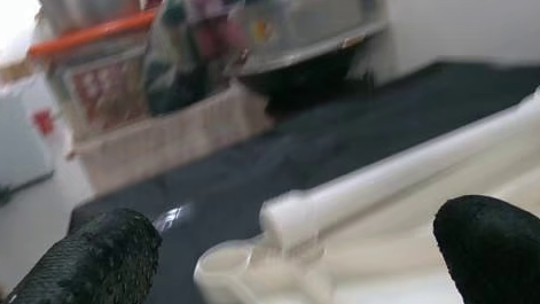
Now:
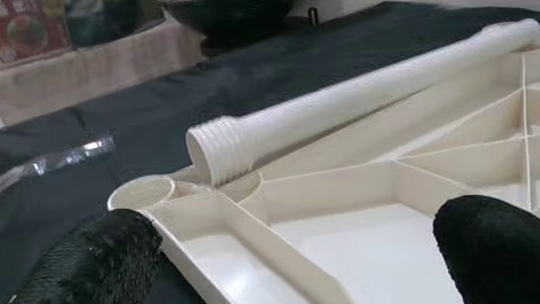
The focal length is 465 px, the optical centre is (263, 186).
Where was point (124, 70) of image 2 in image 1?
[195, 134]
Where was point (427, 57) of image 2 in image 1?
[474, 128]
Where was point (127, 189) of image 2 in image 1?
[210, 257]
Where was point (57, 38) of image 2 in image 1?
[138, 108]
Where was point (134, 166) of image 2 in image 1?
[213, 233]
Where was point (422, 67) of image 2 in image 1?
[470, 137]
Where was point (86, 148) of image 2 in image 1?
[170, 215]
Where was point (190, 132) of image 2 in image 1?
[264, 208]
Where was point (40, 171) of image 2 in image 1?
hidden
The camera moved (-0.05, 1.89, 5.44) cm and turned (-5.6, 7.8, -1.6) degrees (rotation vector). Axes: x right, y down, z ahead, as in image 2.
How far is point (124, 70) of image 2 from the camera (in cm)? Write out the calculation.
Same point in image 1: (195, 134)
Lens distortion: small
Without the rotation = (195, 134) rotated by (5.6, -7.8, 1.6) degrees = (129, 82)
Disparity in y = 82 − 70 = 12 px
Pixels from centre = 82 − 186 = -104 px
Depth = (focal length × move down − pixels from centre × move ahead) ÷ disparity = (465 × 1.89 − (-104) × 5.44) ÷ 12 = (878.85 − (-565.76)) ÷ 12 = 1444.61 ÷ 12 = 120.4 cm
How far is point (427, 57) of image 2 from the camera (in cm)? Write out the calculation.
Same point in image 1: (474, 128)
Lens distortion: small
Without the rotation = (474, 128) rotated by (5.6, -7.8, 1.6) degrees = (406, 90)
Disparity in y = 90 − 57 = 33 px
Pixels from centre = 90 − 186 = -96 px
Depth = (focal length × move down − pixels from centre × move ahead) ÷ disparity = (465 × 1.89 − (-96) × 5.44) ÷ 33 = (878.85 − (-522.24)) ÷ 33 = 1401.09 ÷ 33 = 42.5 cm
